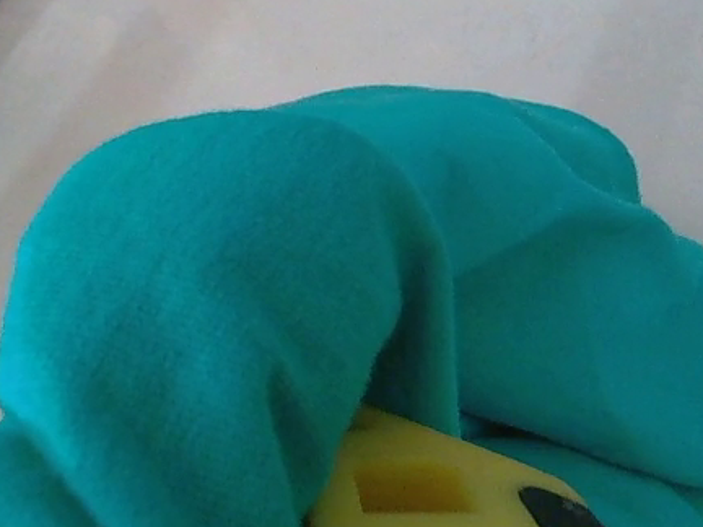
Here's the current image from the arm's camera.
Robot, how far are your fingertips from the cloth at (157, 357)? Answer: around 4.4 centimetres
